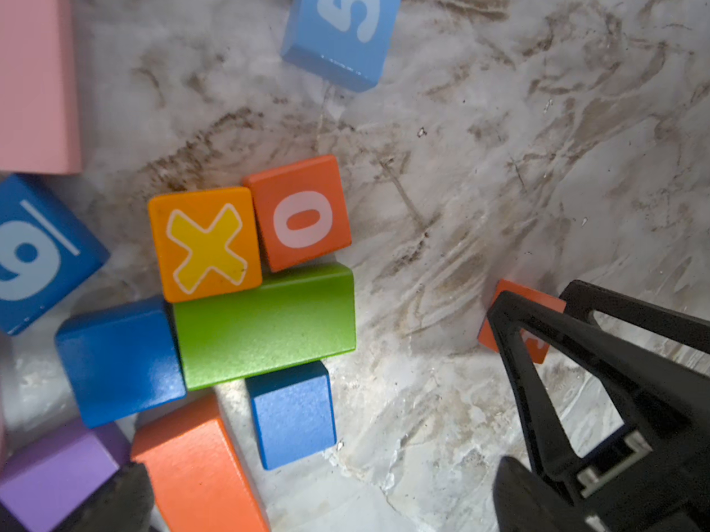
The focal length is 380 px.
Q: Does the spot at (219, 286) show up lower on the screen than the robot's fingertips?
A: no
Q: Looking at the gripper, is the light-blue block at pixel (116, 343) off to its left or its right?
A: left
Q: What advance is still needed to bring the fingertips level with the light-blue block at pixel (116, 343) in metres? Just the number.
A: 0.026
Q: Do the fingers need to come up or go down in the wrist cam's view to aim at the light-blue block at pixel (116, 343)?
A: up
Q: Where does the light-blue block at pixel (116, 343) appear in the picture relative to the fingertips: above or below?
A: above
